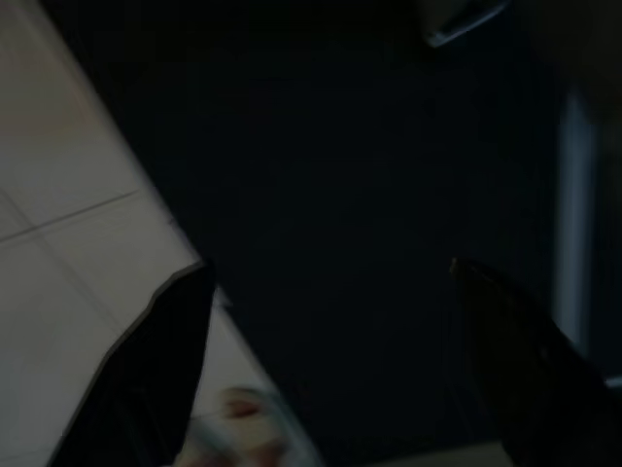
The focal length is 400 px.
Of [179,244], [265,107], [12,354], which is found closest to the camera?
[265,107]

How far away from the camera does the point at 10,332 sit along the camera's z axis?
0.78 metres

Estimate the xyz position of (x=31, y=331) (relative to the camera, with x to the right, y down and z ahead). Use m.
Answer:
(-0.562, 0.207, 0.777)

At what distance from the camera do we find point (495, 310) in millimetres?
85

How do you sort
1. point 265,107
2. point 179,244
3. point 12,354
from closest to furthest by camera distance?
point 265,107 → point 179,244 → point 12,354

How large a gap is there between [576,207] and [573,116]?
0.15 meters

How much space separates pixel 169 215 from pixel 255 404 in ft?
1.55

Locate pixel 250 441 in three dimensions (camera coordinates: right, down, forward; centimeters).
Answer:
(-15.0, 49.7, 91.0)

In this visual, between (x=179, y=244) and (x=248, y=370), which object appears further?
(x=248, y=370)

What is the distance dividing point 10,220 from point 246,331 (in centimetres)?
43.5

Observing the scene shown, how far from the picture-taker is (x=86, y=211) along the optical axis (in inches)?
24.70

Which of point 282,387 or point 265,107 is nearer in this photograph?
point 265,107

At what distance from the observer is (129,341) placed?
72 millimetres

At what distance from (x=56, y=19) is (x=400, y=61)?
418 mm

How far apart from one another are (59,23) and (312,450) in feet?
3.11

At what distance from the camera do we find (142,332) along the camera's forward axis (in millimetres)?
75

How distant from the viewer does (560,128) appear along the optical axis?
52.1cm

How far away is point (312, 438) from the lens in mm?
903

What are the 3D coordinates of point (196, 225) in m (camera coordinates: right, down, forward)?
(-0.183, -0.004, 0.615)

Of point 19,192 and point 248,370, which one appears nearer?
point 19,192

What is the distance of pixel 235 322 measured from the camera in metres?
0.72

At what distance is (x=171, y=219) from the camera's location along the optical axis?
0.61m

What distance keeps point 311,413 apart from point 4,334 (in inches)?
25.33
